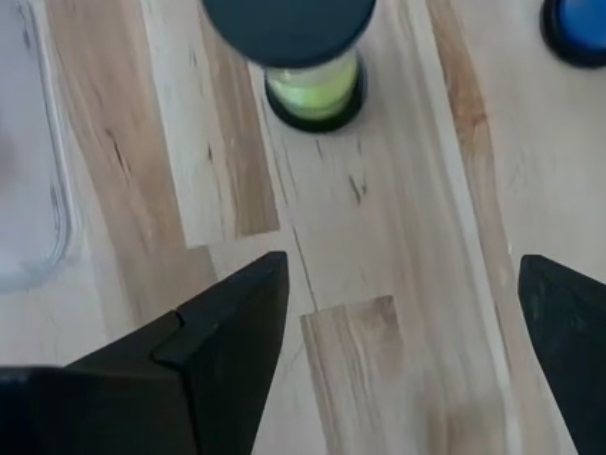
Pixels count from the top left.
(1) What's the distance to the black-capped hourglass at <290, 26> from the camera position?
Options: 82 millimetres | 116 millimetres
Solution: 116 millimetres
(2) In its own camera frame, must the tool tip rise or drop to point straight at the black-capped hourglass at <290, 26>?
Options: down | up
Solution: up
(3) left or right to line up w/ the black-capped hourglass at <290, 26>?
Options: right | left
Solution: left
